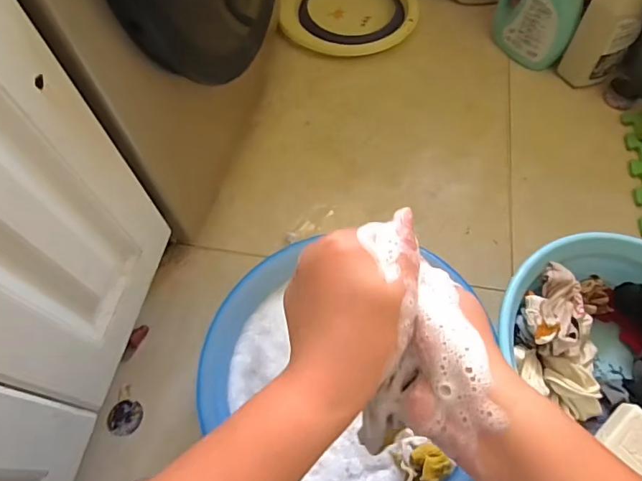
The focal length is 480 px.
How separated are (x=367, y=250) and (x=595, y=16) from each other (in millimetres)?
860

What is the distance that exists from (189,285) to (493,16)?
86.4 centimetres

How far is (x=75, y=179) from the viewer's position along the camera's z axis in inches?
19.33

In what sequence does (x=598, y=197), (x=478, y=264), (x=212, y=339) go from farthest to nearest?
(x=598, y=197) → (x=478, y=264) → (x=212, y=339)

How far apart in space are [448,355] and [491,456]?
0.05m

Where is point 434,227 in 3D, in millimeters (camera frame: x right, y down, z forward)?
(198, -24, 802)

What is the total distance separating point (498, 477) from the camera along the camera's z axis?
0.23 metres

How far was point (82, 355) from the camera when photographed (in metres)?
0.54

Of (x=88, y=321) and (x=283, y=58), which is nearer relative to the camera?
(x=88, y=321)

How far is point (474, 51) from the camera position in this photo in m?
1.00

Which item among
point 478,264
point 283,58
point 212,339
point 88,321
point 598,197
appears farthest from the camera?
point 283,58

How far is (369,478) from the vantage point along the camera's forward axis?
591 millimetres

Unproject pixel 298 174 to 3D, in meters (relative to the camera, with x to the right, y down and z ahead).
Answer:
(-0.037, -0.122, 0.875)

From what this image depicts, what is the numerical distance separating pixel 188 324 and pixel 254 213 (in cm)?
21.1

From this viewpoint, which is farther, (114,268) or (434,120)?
(434,120)

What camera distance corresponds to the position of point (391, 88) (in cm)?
96.4

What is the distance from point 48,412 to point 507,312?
523mm

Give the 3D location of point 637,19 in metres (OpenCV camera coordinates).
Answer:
(0.602, -0.420, 0.821)

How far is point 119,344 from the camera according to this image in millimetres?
615

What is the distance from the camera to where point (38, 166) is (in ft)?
1.45

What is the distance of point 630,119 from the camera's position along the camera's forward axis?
0.90m

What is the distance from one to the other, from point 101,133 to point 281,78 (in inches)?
21.09

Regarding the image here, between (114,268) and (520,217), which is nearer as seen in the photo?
(114,268)
